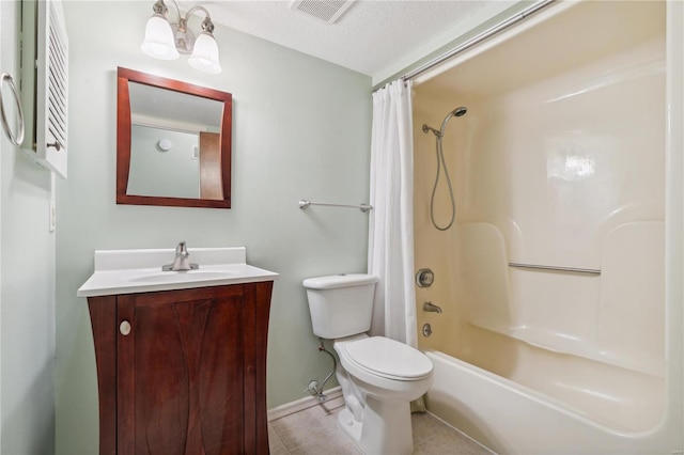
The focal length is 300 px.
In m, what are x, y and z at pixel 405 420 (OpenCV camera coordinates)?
(0.30, 0.92, 1.44)

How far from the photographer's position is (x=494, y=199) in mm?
2273

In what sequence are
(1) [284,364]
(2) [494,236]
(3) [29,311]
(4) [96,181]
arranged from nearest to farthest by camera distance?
(3) [29,311], (4) [96,181], (1) [284,364], (2) [494,236]

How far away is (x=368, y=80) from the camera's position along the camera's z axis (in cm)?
218

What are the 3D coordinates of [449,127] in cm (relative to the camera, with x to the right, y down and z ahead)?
(86, -80, 241)

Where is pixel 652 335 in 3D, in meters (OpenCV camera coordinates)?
(1.58, 0.55, 1.54)

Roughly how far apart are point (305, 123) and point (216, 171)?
631 millimetres

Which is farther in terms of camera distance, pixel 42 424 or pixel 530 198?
pixel 530 198

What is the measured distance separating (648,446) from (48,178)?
7.75 feet

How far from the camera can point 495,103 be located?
225cm

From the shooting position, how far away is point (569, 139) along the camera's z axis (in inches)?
76.3

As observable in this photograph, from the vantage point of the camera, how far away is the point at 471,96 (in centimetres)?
223

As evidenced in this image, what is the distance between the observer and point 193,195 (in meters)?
1.56

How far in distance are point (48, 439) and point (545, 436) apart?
2000 millimetres

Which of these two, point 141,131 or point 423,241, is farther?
point 423,241

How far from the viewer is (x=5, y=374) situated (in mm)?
750

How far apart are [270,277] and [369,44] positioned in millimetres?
1494

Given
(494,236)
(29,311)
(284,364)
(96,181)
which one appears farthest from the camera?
(494,236)

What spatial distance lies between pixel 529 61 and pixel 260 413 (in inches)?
91.4

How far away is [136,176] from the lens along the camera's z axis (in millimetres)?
1437

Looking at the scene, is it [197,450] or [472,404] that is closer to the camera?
[197,450]

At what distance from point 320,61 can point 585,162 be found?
1780 mm

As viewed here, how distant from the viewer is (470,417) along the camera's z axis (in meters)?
1.55
